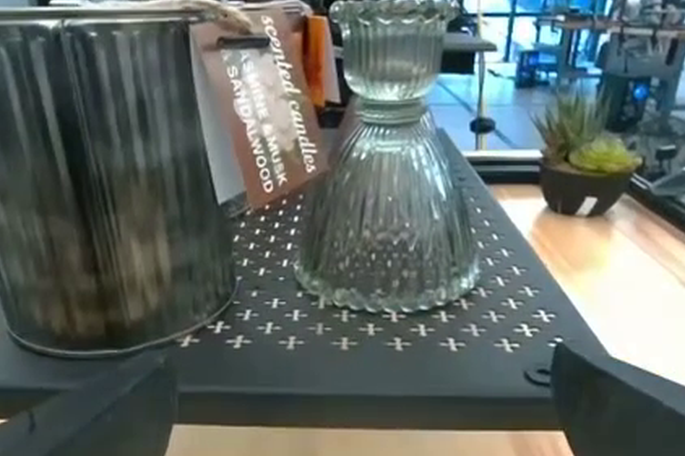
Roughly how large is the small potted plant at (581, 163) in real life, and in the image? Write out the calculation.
Actual span ~ 14.5 cm
Endpoints: (547, 108), (609, 207)
Apparent span = sqrt((609 - 547)**2 + (207 - 108)**2) = 117 px
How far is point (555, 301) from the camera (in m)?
0.18
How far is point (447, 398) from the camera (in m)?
0.14
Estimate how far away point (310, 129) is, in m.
0.17
